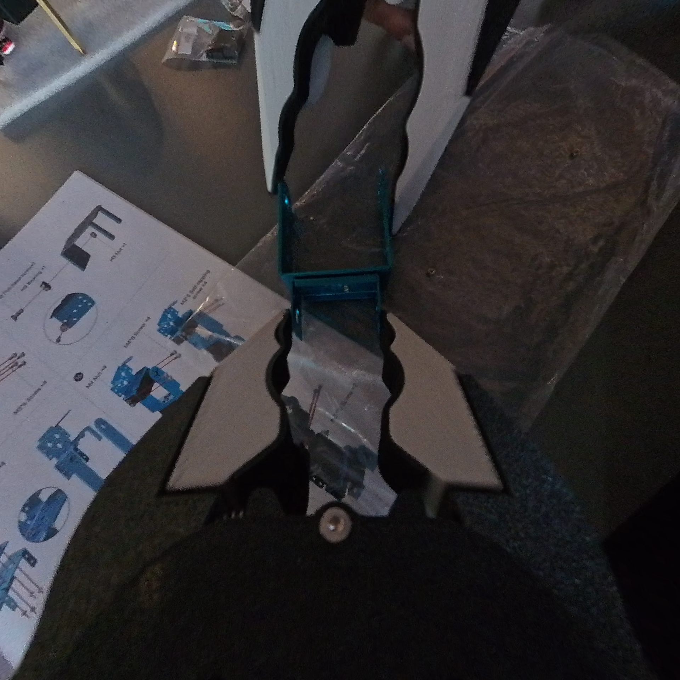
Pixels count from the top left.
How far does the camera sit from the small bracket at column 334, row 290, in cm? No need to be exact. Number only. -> 15
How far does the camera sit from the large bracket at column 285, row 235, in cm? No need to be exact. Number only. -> 16
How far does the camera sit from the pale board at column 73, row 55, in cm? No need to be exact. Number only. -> 22
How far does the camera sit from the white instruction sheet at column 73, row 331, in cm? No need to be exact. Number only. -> 17
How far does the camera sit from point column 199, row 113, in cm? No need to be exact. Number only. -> 20
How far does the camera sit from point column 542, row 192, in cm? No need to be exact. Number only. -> 17
